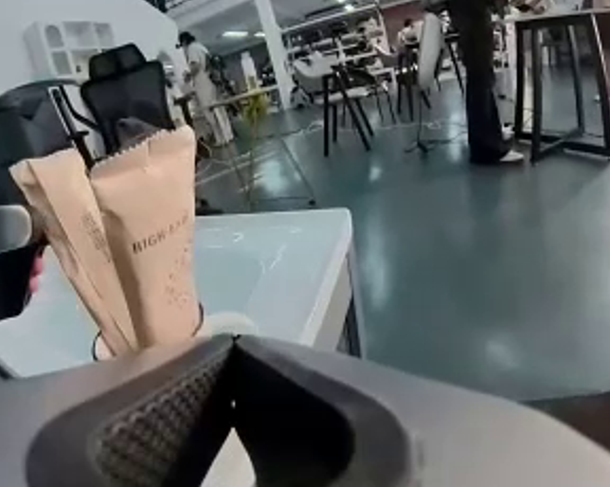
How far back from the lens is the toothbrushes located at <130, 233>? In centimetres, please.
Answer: 11.7 cm
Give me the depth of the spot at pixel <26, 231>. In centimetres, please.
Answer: 15.1 cm
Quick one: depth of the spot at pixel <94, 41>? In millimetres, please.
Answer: 2372 mm
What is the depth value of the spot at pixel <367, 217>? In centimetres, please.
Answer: 155.3 cm
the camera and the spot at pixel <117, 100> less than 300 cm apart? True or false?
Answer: true
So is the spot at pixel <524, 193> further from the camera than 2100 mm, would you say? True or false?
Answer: false
